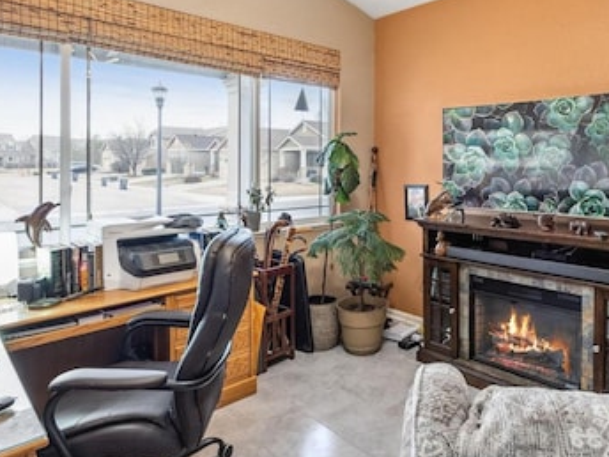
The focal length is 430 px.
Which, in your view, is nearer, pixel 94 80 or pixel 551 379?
pixel 551 379

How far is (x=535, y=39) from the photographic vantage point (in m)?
2.63

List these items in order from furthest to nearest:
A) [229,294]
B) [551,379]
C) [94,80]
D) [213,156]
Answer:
[213,156], [94,80], [551,379], [229,294]

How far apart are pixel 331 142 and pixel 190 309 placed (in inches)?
61.7

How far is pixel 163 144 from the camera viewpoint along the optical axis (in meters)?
3.18

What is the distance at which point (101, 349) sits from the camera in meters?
2.87

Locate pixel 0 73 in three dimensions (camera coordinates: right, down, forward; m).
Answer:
(-1.59, -0.86, 2.65)

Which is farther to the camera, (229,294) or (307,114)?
(307,114)

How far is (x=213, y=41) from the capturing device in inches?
120

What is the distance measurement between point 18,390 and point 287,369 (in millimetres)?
1925

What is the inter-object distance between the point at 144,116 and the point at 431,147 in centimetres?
211

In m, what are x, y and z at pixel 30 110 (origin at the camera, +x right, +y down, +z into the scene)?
(-1.48, -0.69, 2.74)

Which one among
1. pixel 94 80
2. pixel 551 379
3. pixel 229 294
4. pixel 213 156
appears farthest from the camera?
pixel 213 156

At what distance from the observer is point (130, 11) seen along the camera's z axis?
9.06 feet

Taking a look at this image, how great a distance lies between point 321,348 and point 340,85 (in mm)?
2170

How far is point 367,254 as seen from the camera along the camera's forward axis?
3141 mm

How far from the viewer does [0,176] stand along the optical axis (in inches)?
107

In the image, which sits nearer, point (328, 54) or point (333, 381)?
point (333, 381)

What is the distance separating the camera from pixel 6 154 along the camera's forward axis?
107 inches

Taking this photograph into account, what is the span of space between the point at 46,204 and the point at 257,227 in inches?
47.6

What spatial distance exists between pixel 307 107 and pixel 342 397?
2281 mm

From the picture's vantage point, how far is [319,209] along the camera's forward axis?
388 cm

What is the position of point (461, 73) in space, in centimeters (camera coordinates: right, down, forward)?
(124, -122, 312)
